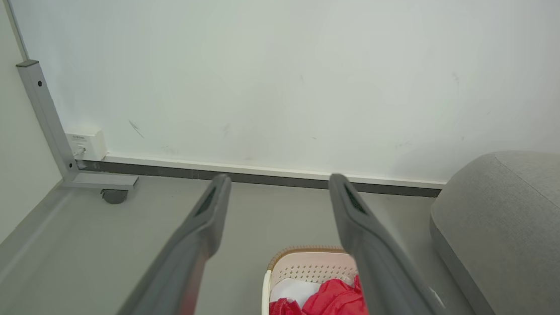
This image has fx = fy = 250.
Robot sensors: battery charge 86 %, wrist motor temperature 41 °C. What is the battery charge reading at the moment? 86 %
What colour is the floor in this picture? The floor is grey.
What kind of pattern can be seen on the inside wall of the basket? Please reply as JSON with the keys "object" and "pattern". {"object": "basket", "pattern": "rows of small holes"}
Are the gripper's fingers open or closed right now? The gripper is open, with a clear gap between its two fingers.
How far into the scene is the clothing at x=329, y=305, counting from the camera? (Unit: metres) 0.440 m.
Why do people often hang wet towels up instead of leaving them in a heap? Hanging them lets air reach more of the fabric, so they dry faster and are less likely to smell musty.
